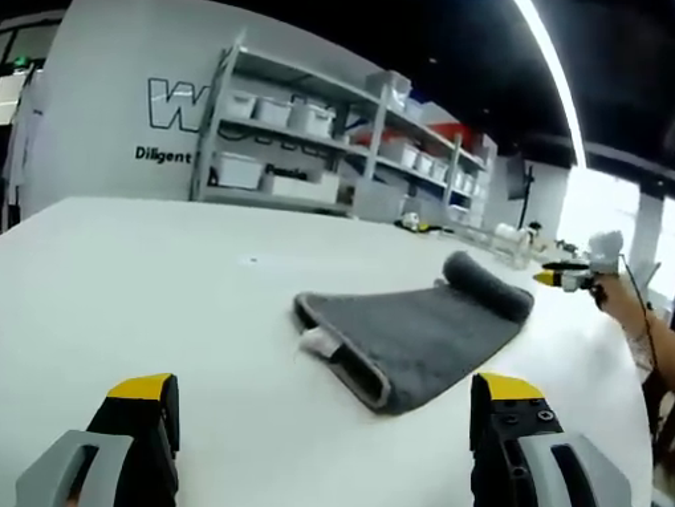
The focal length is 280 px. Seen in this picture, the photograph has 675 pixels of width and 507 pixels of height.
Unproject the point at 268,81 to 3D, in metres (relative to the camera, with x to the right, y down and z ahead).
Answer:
(-0.656, -1.693, 2.341)

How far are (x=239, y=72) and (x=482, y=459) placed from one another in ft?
9.427

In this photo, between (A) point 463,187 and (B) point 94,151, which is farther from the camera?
(A) point 463,187

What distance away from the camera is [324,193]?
2681 mm

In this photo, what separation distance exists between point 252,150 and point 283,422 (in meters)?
2.730

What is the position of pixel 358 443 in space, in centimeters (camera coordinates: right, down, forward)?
(1.4, 11.4, 14.2)

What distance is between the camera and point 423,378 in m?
0.203

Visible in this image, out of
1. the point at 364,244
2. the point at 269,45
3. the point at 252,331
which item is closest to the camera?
the point at 252,331

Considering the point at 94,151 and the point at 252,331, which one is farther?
the point at 94,151

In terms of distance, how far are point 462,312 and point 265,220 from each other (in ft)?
1.941

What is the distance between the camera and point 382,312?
307 mm

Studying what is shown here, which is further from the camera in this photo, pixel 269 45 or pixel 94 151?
pixel 269 45

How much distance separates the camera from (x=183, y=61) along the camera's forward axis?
5.886 ft

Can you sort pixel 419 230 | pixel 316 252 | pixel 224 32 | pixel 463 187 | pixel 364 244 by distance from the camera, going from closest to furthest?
pixel 316 252
pixel 364 244
pixel 419 230
pixel 224 32
pixel 463 187

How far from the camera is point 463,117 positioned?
13.896 feet

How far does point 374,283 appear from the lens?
0.448 m

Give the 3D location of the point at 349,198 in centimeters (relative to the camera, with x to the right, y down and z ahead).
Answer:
(13.2, -60.0, 303.8)

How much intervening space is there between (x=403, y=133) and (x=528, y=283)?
127.03 inches

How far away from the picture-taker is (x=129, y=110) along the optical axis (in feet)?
5.433

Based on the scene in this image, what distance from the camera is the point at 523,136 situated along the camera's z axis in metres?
4.263

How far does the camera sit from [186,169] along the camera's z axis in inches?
86.00

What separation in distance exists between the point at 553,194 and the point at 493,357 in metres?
6.225

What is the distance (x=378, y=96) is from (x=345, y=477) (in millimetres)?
3188
